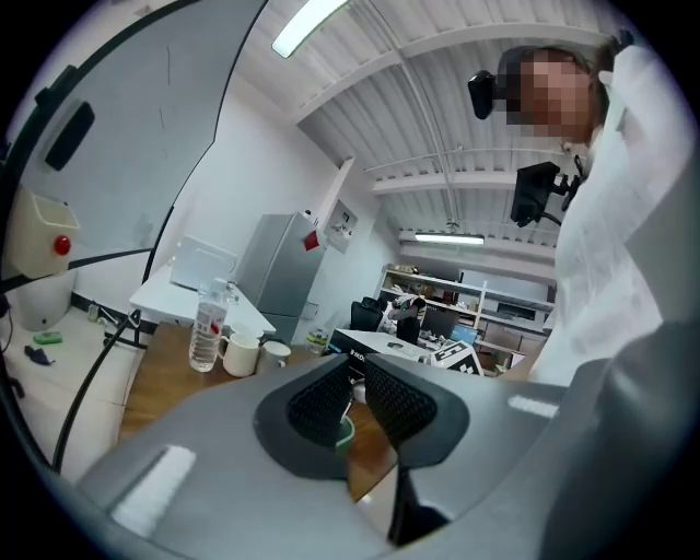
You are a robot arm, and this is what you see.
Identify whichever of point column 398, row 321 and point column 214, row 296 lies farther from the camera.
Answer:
point column 398, row 321
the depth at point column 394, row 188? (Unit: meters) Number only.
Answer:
2.37
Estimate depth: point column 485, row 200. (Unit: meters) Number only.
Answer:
2.02
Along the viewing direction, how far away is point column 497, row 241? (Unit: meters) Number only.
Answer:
2.67
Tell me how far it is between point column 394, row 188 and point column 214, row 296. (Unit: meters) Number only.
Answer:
2.70
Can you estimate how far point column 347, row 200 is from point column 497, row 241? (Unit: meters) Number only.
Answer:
3.05
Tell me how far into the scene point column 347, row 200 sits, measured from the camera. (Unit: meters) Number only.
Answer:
2.24
